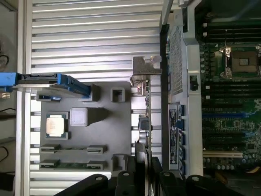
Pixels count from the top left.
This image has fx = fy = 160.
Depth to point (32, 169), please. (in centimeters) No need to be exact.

39 cm, roughly.

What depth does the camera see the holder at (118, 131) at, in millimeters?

It's 375 mm away.

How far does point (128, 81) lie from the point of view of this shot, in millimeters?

Approximately 387 mm.

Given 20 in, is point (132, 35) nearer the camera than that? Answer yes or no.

yes

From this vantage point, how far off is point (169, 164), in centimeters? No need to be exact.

About 35 cm from the camera.

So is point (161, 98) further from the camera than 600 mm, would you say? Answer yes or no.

no

